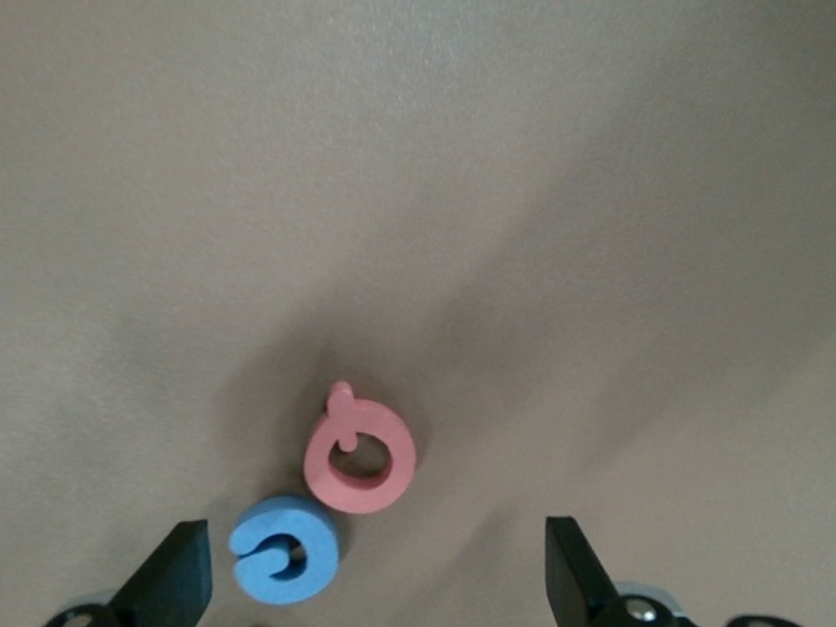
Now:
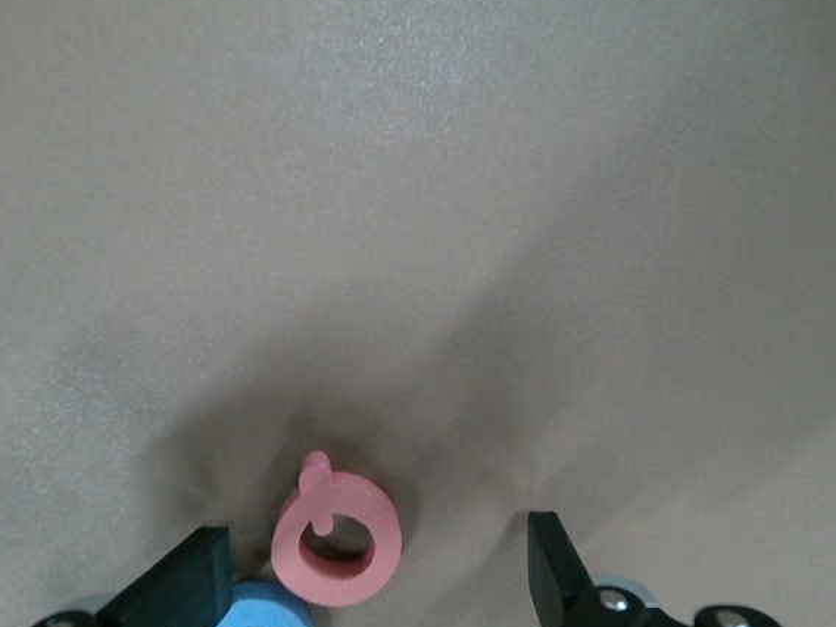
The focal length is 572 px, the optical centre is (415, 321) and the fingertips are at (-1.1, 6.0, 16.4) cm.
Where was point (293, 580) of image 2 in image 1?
[322, 490]
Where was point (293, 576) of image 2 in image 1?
[322, 486]
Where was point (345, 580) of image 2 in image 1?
[367, 490]
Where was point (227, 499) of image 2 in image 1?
[265, 427]
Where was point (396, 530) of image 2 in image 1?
[411, 447]
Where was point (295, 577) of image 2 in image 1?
[324, 488]
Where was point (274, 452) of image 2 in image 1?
[304, 383]
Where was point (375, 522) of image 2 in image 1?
[392, 440]
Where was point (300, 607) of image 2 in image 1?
[327, 514]
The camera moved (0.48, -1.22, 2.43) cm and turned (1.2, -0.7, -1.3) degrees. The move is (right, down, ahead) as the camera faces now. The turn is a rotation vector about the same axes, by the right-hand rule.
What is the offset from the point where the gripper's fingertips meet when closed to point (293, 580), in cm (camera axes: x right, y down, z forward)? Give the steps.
In image 1: (322, 490)
Lens distortion: small
With the camera's turn undone = (322, 490) rotated by (-1.2, 0.7, 1.3) degrees = (325, 501)
Parallax in y = 501 - 580 = -79 px
Pixels from centre = 501 - 321 = 180 px
Depth = (focal length × move down - pixels from centre × move ahead) / parallax = (572 × (-1.22) - 180 × 2.43) / (-79) = (-697.84 - 437.4) / (-79) = -1135.24 / (-79) = 14.4 cm
Right of the camera = (x - centre x) × depth / focal length = (293 - 415) × 14.4 / 572 = -3.1 cm
Down from the camera = (y - centre y) × depth / focal length = (580 - 321) × 14.4 / 572 = 6.5 cm
Offset = (right, down, depth) - fingertips = (-3.1, 6.5, 14.4) - (-1.1, 6.0, 16.4) = (-2.0, 0.5, -2.0) cm
Would closing now pinch that exact spot? maybe
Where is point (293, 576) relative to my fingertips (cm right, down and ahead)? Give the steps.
In image 1: (322, 486)
Lens distortion: small
With the camera's turn undone = (322, 486) rotated by (-1.2, 0.7, 1.3) degrees = (325, 497)
Parallax in y = 497 - 576 = -79 px
Pixels from centre = 497 - 321 = 176 px
Depth = (focal length × move down - pixels from centre × move ahead) / parallax = (572 × (-1.22) - 176 × 2.43) / (-79) = (-697.84 - 427.68) / (-79) = -1125.52 / (-79) = 14.2 cm
Right of the camera = (x - centre x) × depth / focal length = (293 - 415) × 14.2 / 572 = -3.0 cm
Down from the camera = (y - centre y) × depth / focal length = (576 - 321) × 14.2 / 572 = 6.3 cm
Offset = (right, down, depth) - fingertips = (-3.0, 6.3, 14.2) - (-1.1, 6.0, 16.4) = (-1.9, 0.3, -2.2) cm
Would closing now pinch that exact spot? maybe
